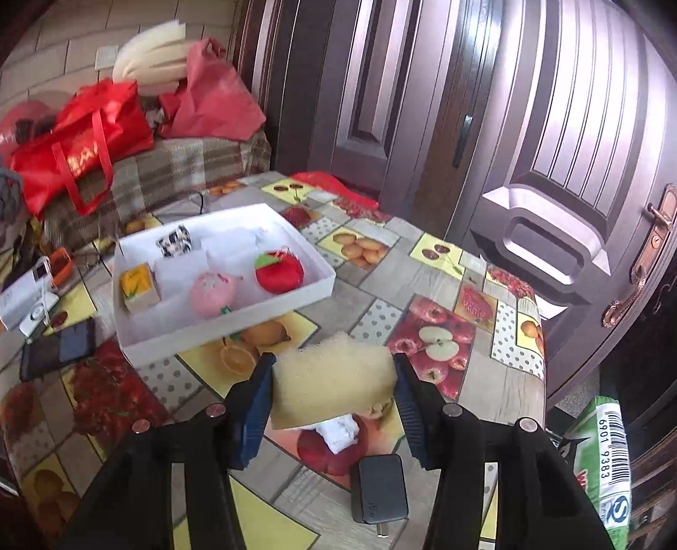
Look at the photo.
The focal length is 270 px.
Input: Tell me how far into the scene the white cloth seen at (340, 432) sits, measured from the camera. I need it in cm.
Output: 21.8
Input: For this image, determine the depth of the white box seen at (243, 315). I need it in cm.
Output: 30.6
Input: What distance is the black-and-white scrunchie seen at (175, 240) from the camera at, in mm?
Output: 386
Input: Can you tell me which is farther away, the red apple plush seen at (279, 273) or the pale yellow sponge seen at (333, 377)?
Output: red apple plush
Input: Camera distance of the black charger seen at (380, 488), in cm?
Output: 17.0
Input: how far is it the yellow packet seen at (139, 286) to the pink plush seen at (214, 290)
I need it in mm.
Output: 123
